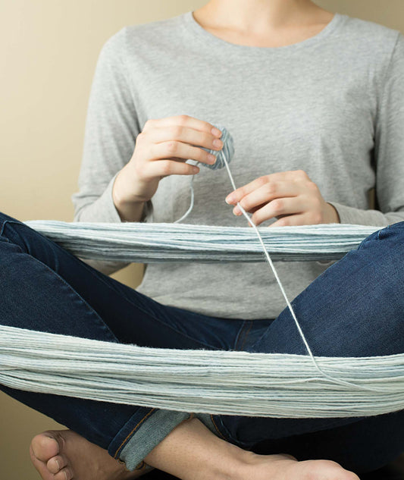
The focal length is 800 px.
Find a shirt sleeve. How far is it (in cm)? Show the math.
Pixel: (108, 141)
Opposite edges: (96, 266), (121, 29)
Apparent span = √((121 - 96)² + (266 - 29)²) = 238 px
Physical span ≈ 33.2 cm
Distance from the camera = focal length × physical span / apparent span = 800 × 33.2 / 238 = 111.6 cm
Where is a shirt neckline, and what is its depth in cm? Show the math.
Pixel: (258, 49)
Opposite edges: (183, 23), (329, 34)
Apparent span = √((329 - 183)² + (34 - 23)²) = 146 px
Physical span ≈ 20.4 cm
Distance from the camera = focal length × physical span / apparent span = 800 × 20.4 / 146 = 111.8 cm
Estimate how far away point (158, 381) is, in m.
0.785
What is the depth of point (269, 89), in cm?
107.7
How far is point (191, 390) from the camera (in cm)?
78.5
